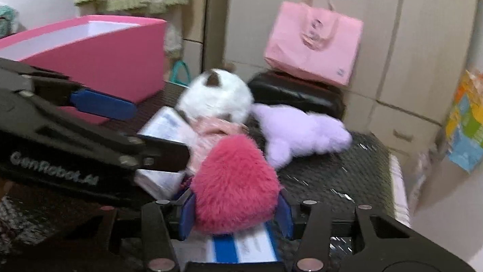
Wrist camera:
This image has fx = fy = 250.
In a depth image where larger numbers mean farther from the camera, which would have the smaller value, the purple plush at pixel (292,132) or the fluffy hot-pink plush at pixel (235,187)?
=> the fluffy hot-pink plush
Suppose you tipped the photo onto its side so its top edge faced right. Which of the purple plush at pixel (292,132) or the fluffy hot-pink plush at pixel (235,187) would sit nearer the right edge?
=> the purple plush
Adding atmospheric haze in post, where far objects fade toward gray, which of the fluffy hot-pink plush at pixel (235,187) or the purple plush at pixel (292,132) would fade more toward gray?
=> the purple plush
